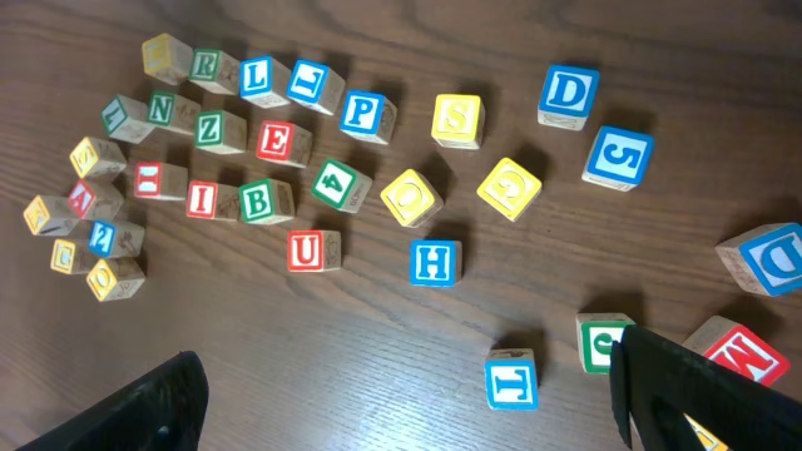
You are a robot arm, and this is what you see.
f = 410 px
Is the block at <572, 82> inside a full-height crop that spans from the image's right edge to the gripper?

yes

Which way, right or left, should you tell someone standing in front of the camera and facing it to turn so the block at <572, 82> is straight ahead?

left

